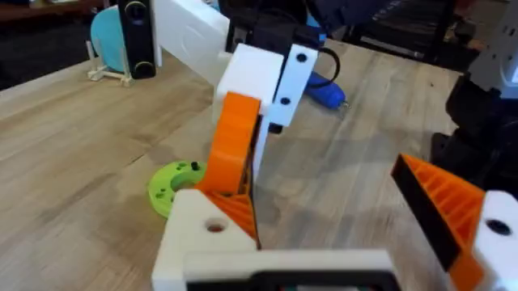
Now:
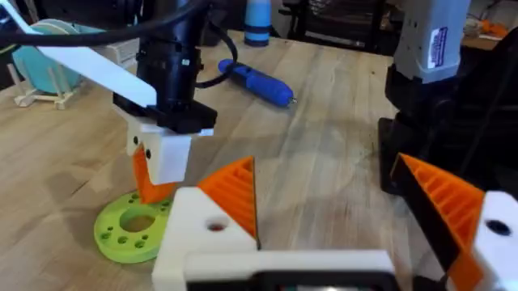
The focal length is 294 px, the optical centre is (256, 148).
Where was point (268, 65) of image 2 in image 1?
[322, 66]
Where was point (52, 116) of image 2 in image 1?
[117, 92]
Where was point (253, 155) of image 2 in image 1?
[298, 152]
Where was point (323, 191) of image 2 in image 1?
[365, 197]
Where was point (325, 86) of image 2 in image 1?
[379, 93]
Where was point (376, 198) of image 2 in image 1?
hidden
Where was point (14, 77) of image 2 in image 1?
[90, 53]
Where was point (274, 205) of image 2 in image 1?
[315, 203]
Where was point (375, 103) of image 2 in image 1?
[431, 117]
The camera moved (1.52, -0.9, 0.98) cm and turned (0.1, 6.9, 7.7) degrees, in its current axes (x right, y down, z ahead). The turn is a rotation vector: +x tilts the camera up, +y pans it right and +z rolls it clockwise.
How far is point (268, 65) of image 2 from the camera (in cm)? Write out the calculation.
Same point in image 1: (322, 66)
Lens distortion: small
With the camera's turn undone = (322, 66) rotated by (-0.1, -6.9, -7.7) degrees = (274, 62)
Parallax in x = 274 − 268 = 6 px, too small to triangulate
Depth by eye ≈ 74.0 cm
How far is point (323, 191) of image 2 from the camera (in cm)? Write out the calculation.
Same point in image 1: (365, 197)
Lens distortion: small
With the camera's turn undone = (365, 197) rotated by (-0.1, -6.9, -7.7) degrees = (332, 184)
Parallax in x = 332 − 323 = 9 px, too small to triangulate
Depth by eye ≈ 40.5 cm
